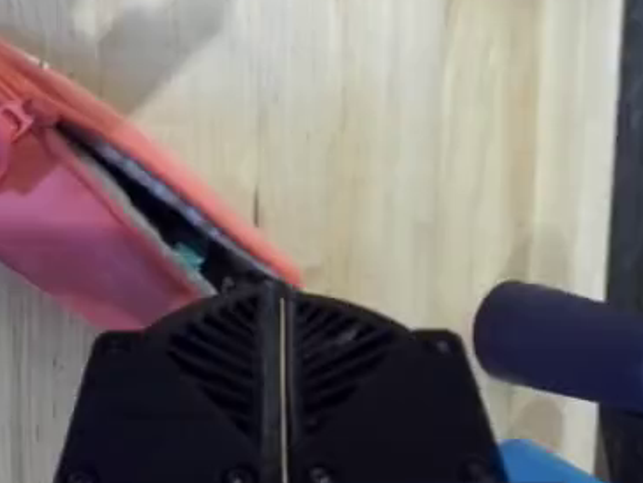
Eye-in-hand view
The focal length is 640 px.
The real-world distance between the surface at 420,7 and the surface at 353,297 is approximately 7.6 inches.
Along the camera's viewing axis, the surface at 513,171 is 19.0 inches out.
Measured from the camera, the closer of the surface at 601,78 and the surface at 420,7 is the surface at 420,7.
